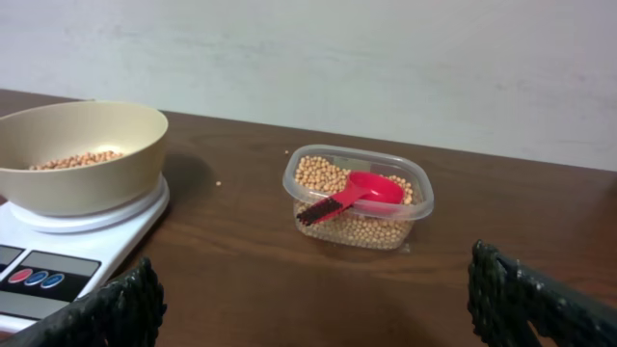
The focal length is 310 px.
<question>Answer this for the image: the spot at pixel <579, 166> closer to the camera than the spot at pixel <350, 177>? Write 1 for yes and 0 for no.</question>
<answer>0</answer>
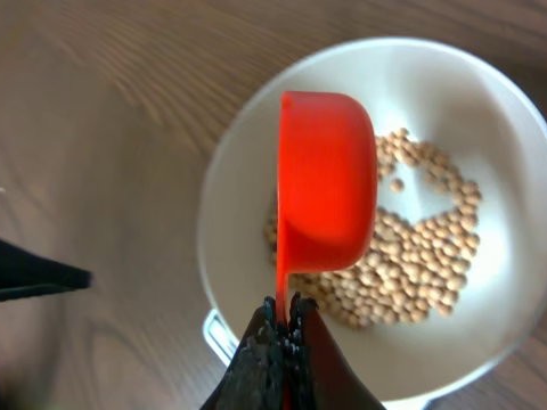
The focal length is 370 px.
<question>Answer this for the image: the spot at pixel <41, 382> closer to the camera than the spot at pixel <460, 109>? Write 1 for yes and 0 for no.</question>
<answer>0</answer>
